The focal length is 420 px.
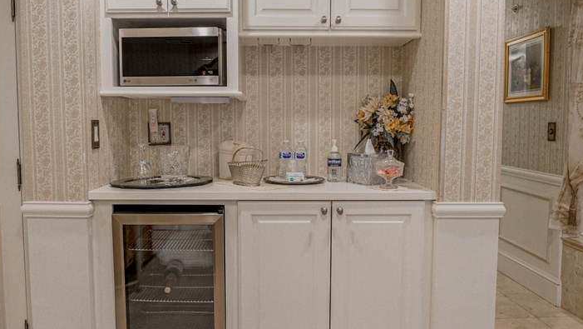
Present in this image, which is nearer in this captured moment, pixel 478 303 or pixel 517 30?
pixel 478 303

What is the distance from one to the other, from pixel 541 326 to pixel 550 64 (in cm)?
196

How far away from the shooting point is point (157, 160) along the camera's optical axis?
2.47 m

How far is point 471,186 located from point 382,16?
0.98 m

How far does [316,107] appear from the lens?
8.24 ft

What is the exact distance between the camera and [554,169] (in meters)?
3.30

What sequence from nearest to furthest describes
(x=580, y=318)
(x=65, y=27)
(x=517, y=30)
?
1. (x=65, y=27)
2. (x=580, y=318)
3. (x=517, y=30)

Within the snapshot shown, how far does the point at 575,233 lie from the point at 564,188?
0.34 m

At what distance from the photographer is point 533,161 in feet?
11.7

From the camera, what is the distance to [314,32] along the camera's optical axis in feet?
7.26

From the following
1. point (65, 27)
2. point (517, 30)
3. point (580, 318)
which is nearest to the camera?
point (65, 27)

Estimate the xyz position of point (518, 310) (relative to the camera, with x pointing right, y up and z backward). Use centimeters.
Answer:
(166, -107, -313)

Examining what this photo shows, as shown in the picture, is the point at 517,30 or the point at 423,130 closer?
the point at 423,130

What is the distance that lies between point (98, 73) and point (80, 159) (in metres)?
0.45

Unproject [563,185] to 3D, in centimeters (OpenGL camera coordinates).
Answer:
(195, -15, -309)

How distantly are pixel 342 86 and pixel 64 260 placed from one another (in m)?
1.76

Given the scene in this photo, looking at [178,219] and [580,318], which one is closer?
[178,219]

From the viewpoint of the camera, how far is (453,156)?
1.99 m

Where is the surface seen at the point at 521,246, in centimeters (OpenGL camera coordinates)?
(196, -70, -366)

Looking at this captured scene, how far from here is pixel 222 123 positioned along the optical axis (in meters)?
2.49

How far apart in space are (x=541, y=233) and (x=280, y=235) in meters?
2.47

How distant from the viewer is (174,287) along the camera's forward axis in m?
2.04

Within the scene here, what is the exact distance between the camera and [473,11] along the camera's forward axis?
1.96 meters
